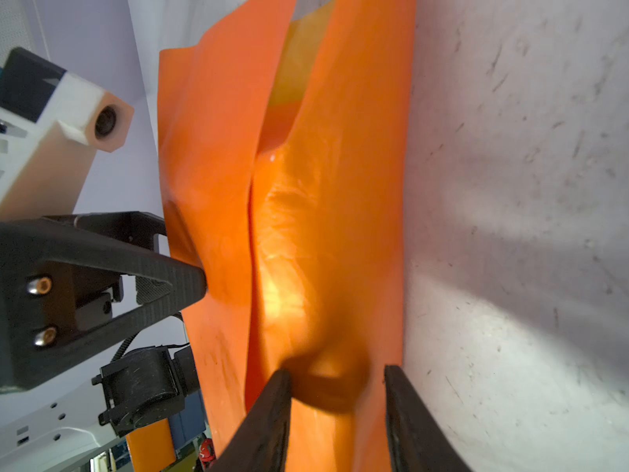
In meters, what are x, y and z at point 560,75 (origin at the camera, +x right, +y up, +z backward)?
(0.074, 0.045, -0.073)

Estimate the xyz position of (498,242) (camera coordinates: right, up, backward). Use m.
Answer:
(0.071, -0.002, -0.097)

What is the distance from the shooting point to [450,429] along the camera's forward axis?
0.439 ft

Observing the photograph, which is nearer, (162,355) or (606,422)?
(606,422)

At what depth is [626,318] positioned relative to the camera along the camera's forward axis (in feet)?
0.24

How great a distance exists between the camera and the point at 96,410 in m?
0.33

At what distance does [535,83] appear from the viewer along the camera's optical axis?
7.8cm

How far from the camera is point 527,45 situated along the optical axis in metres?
0.08

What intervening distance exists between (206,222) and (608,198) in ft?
0.48

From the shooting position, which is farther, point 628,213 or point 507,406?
point 507,406

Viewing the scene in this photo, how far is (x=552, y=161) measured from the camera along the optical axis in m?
0.08

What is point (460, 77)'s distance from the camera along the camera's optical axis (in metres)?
0.09

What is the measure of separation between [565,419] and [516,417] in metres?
0.02

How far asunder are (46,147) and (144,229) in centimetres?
7.6

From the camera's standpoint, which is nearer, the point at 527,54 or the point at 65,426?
the point at 527,54

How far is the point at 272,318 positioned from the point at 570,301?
0.337 feet

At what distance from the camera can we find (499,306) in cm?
10.2
